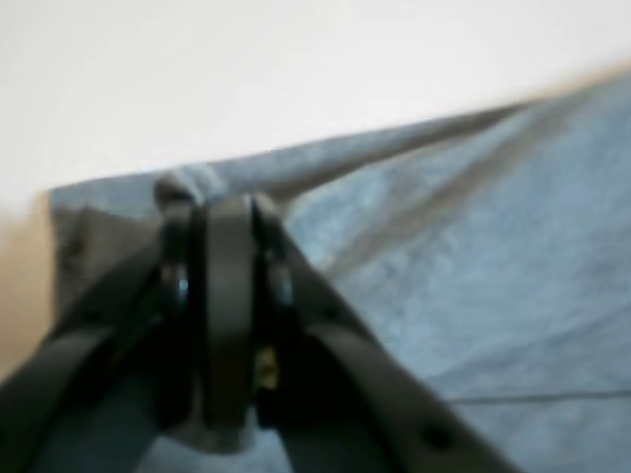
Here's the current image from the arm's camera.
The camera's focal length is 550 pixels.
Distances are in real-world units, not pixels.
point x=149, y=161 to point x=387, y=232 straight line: 86 mm
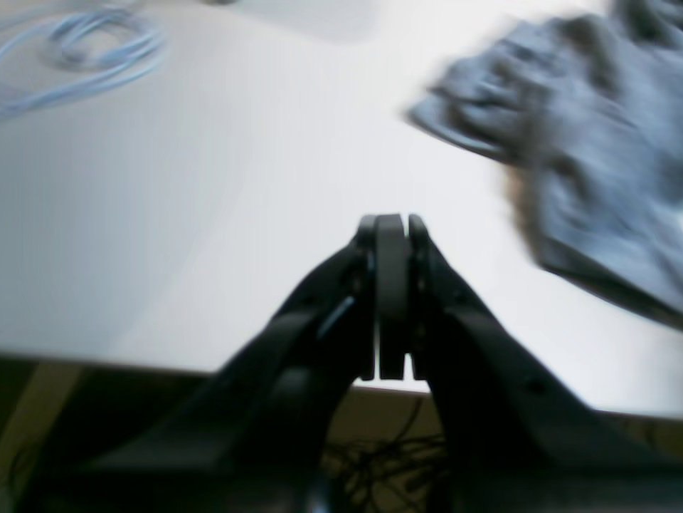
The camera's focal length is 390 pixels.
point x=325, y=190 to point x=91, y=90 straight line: 253 mm
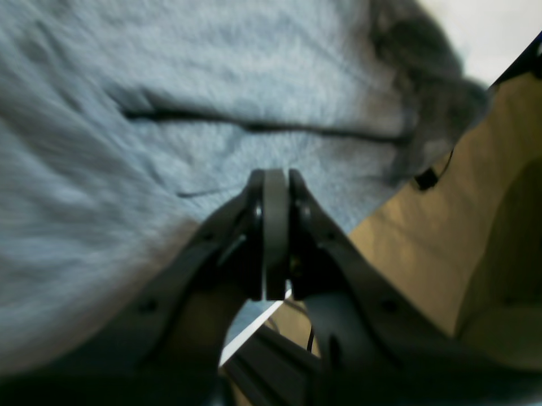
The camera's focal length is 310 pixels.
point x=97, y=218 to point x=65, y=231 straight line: 13 mm
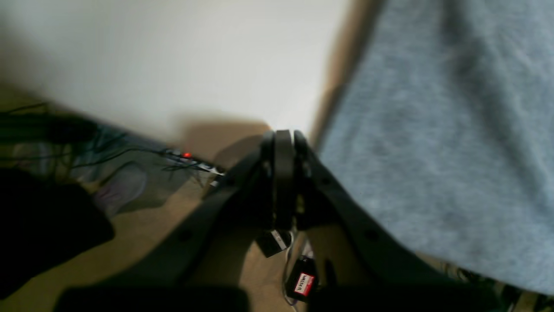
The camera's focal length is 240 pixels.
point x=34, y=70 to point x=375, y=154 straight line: 171 mm
